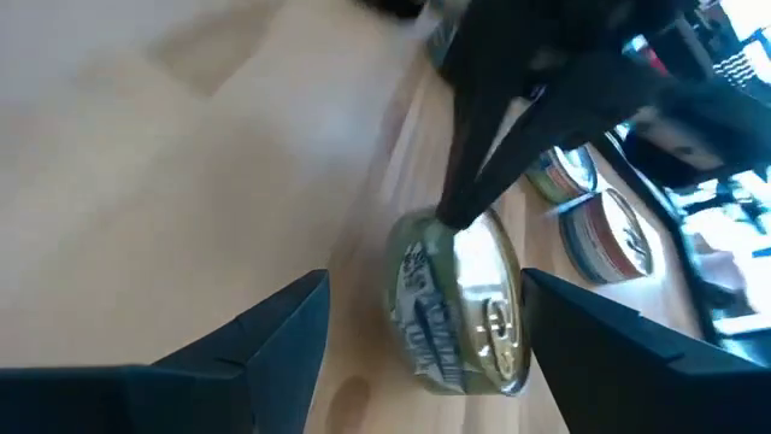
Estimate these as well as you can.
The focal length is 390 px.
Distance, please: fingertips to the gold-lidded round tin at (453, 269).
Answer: It measures 3 cm.
